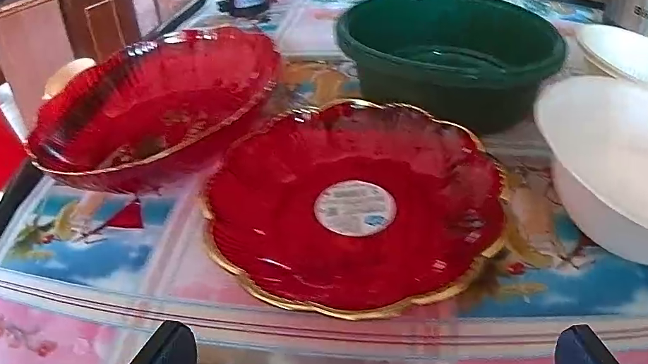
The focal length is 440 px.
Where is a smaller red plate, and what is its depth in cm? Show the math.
Location: (351, 209)
Endpoints: (206, 215), (501, 204)
Span in the image = √((501 - 206)² + (215 - 204)²) = 295 px
Physical span ≈ 15.1 cm
Depth = focal length × physical span / span in the image = 440 × 15.1 / 295 = 22.5 cm
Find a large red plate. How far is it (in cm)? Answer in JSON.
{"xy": [151, 113], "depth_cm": 32.4}
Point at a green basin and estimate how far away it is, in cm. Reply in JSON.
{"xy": [409, 41], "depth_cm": 37.9}
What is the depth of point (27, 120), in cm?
124.0
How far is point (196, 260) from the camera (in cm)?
22.0
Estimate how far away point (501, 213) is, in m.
0.21
